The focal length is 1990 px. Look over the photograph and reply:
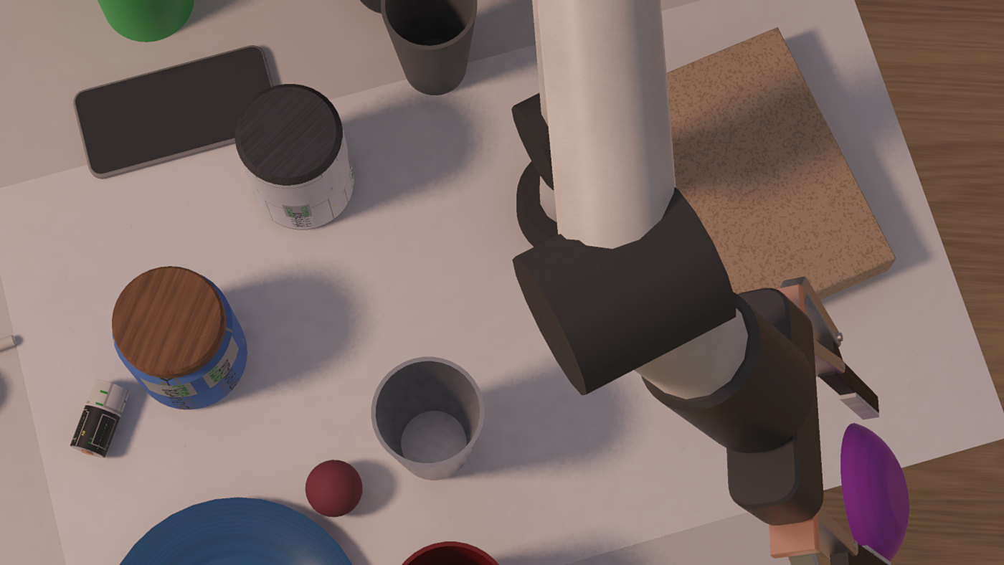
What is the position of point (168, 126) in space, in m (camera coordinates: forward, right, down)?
(1.468, -0.246, -0.115)

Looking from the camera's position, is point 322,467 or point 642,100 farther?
point 322,467

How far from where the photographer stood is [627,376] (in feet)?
4.668

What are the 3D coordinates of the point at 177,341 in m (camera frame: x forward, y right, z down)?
(1.325, -0.216, 0.039)

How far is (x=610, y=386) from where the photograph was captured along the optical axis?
4.662 ft

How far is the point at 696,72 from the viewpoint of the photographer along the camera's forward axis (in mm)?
1452

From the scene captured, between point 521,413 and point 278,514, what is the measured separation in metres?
0.186

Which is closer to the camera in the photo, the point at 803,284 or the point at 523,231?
the point at 803,284

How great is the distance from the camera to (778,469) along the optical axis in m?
0.867

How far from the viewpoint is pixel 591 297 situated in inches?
29.10

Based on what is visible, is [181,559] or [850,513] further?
[181,559]

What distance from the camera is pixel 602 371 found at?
0.749 m

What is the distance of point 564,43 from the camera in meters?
0.740

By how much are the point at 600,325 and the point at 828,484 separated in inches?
27.57

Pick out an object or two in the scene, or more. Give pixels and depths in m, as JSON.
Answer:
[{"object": "jar", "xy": [178, 338], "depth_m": 1.326}, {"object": "ball", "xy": [333, 488], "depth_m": 1.362}]

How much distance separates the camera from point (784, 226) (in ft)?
4.657

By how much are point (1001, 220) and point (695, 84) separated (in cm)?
81.6

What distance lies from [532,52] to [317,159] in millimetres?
222
